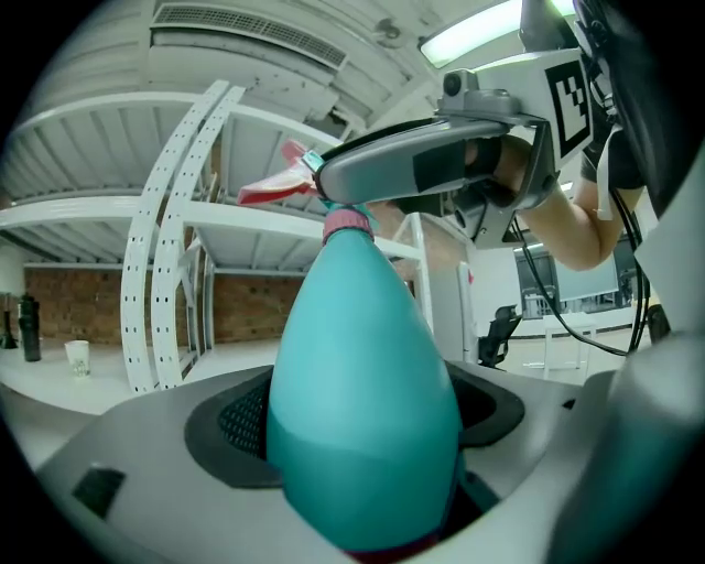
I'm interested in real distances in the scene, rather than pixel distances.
Q1. Distance from point (x=336, y=360) to point (x=459, y=158)?
A1. around 11.6 centimeters

Q2. quick q: point (x=459, y=158) farther from cam than point (x=465, y=247)?
A2. no

Q3. Could you work out the distance between point (x=465, y=247) and point (x=397, y=419)?
A3. around 478.3 centimeters

Q4. Give me the direct distance from point (x=396, y=170) to point (x=320, y=205).
A4. around 113.5 centimeters

Q5. Which one's nearer, point (x=320, y=205) or point (x=229, y=236)?
A5. point (x=229, y=236)

Q6. What is the depth value of point (x=396, y=170)?
A6. around 7.5 centimeters

